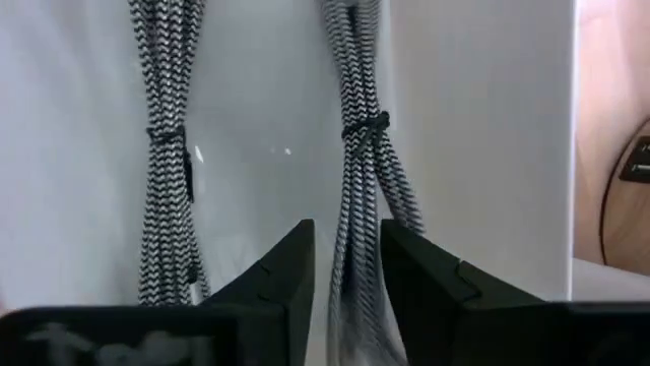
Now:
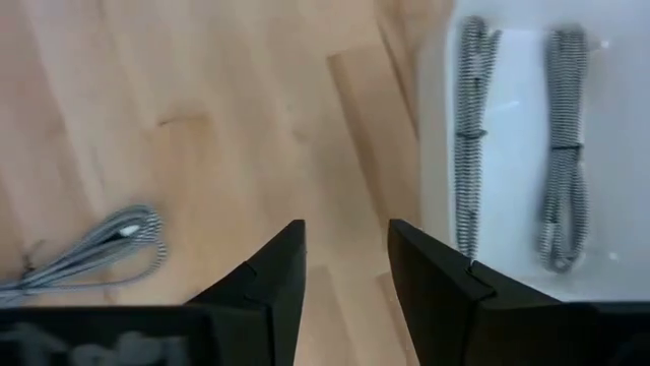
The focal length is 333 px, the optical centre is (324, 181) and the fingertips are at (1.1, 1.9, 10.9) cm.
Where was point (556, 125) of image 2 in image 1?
[349, 94]
